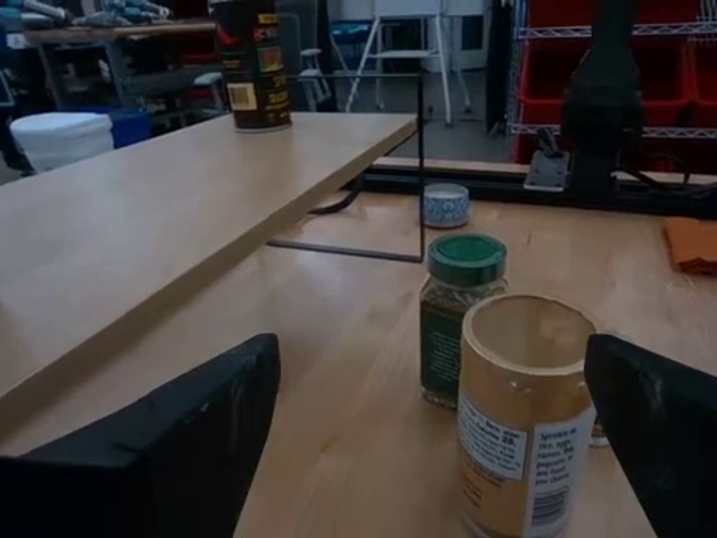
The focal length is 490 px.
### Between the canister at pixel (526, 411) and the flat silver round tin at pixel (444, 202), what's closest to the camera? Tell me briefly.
the canister

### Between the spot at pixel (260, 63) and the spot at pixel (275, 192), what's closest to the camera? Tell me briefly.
the spot at pixel (275, 192)

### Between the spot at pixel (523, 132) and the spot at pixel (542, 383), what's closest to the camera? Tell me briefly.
the spot at pixel (542, 383)

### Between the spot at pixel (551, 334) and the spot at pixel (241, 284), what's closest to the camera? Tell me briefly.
the spot at pixel (551, 334)

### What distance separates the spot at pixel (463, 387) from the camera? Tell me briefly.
About 20.8 cm.

